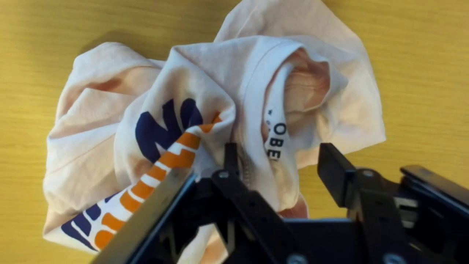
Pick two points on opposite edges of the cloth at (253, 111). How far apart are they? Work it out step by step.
Physical size ≈ 24.5 cm
Edges: (47, 148), (377, 90)
Size in pixels = √((377 - 47)² + (148 - 90)²) = 335 px
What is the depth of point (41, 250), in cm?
24.2
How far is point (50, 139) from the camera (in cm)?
18.7
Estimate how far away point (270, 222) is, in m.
0.09
